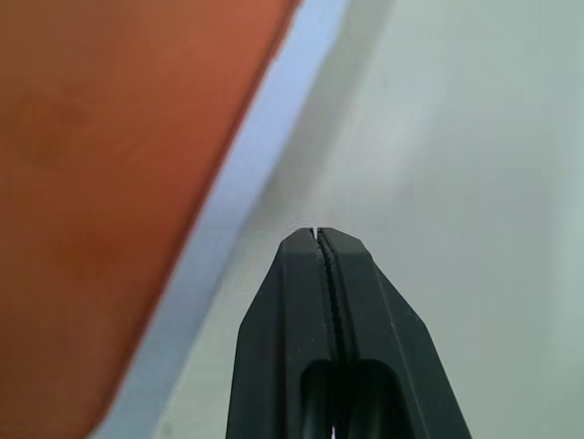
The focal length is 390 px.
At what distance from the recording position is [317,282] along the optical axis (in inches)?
2.81

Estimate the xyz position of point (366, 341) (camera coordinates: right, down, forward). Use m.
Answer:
(0.011, 0.019, 0.061)

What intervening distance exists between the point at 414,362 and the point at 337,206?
0.225 ft

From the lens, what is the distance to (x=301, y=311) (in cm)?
6.5

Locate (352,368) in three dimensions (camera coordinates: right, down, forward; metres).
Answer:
(0.009, 0.023, 0.060)

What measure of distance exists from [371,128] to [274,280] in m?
0.077

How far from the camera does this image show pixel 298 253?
7.9 cm

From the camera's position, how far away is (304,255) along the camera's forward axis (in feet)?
0.256

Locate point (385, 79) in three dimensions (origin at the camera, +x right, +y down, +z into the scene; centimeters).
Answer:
(3.2, -4.8, 13.5)

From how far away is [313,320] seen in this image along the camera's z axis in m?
0.064

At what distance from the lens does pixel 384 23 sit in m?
0.135

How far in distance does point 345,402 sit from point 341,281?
0.066ft

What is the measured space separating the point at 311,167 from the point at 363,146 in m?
0.022

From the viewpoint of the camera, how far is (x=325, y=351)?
0.195ft

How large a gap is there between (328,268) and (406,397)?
0.091 feet

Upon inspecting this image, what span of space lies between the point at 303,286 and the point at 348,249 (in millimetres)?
14

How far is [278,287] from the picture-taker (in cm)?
7.2

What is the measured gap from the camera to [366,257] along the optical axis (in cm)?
7.7
